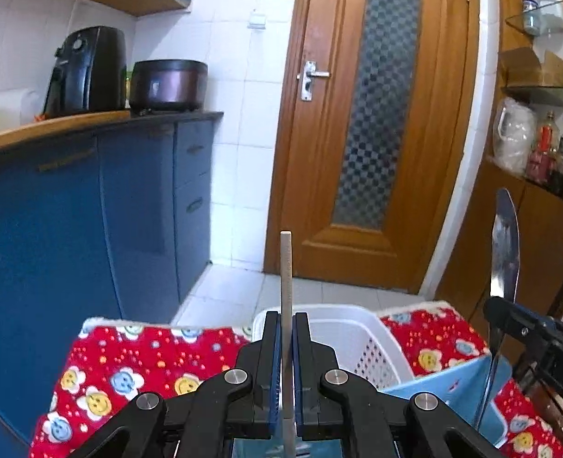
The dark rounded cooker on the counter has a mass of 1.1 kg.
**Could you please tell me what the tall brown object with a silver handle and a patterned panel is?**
It is a wooden door.

**please estimate depth for the surface at (x=55, y=338)
Answer in a sentence.**
It's 41.7 centimeters away.

**How far away from the viewer does the surface at (x=170, y=260) sit? Answer in a sentence.**
The camera is 100.5 centimeters from the surface at (x=170, y=260).

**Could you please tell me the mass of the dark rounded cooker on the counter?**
It is 1.1 kg.

**Depth reading at the light blue bin at pixel (x=443, y=387)? Tell me briefly.**
15.3 centimeters.

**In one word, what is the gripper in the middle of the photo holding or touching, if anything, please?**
Stick

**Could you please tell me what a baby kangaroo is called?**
A baby kangaroo is called a joey.

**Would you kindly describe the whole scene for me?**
This looks like a kitchen with white tiled walls, dark blue cabinets on the left and a closed door at the back. In front, a table with a bright floral cloth holds white and light blue plastic containers. Black robot grippers reach in from the bottom and the right edge.

**I'm wondering how far the surface at (x=486, y=314) is from the pale wooden chopstick at pixel (x=286, y=322). Tell me briefly.**
Somewhere around 14.6 centimeters.

